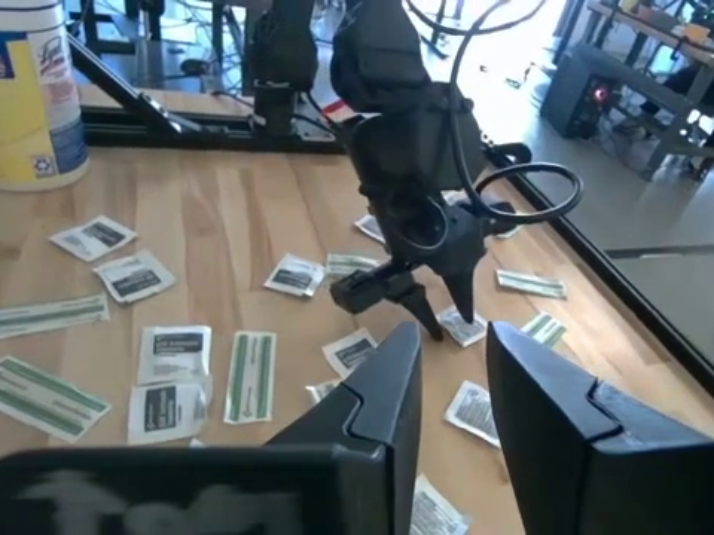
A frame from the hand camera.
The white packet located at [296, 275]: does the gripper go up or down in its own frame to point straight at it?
down
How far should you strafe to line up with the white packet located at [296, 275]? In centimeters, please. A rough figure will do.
left: 14
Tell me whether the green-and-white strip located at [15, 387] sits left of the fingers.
Yes
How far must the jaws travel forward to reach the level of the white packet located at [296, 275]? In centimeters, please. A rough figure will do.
37
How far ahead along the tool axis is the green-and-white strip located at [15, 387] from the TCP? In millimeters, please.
189
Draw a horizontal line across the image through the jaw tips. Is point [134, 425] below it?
Yes
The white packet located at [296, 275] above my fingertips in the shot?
Yes
